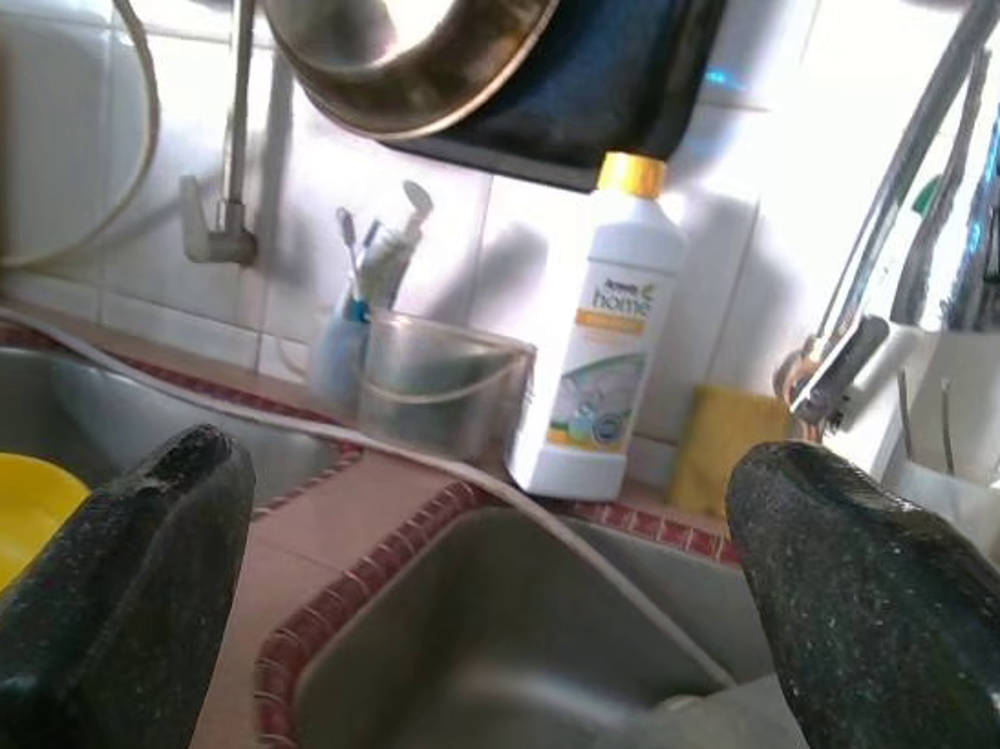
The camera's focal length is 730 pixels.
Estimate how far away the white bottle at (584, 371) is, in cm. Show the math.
True size ≈ 22.3 cm
Opposite edges: (550, 496), (643, 158)
Size in pixels = √((643 - 550)² + (496 - 158)²) = 351 px
Distance from the camera = focal length · true size / size in pixels = 730 · 22.3 / 351 = 46.4 cm
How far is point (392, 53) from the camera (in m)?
0.483
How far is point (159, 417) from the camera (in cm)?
60.8
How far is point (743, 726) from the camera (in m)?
0.420
